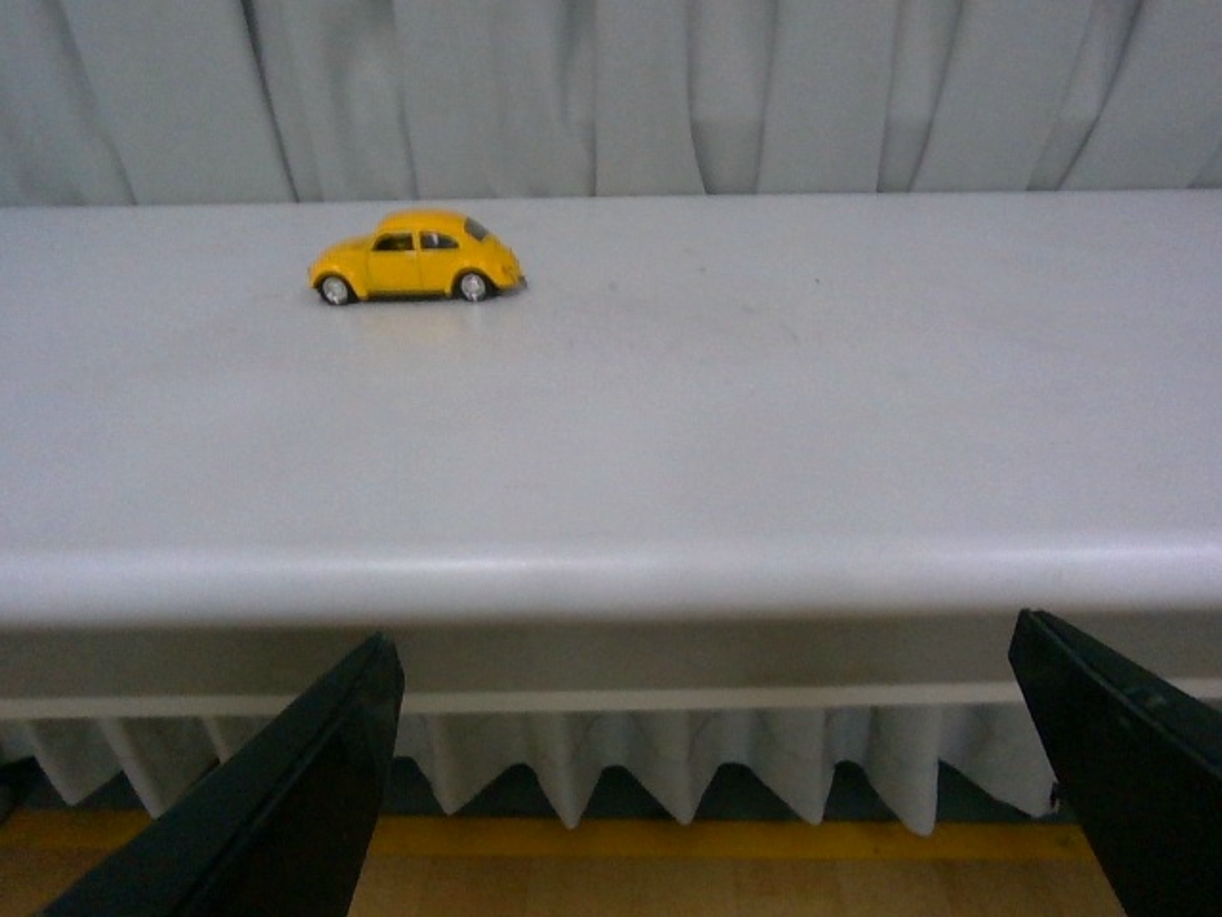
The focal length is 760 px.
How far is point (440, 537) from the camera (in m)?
0.261
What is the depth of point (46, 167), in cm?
59.4
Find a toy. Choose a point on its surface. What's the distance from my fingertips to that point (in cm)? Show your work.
Where the fingertips would meet: pixel (671, 638), depth ≈ 10.0 cm
Toy: pixel (422, 253), depth ≈ 44.5 cm
Ahead = object depth - fingertip depth = 44.5 - 10.0 = 34.5 cm
Right of the fingertips ≈ -11.9 cm
Down from the fingertips ≈ -14.8 cm
Distance = √(ahead² + right² + down²) = √(34.5² + (-11.9)² + (-14.8)²) = 39.4 cm
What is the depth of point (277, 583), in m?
0.246
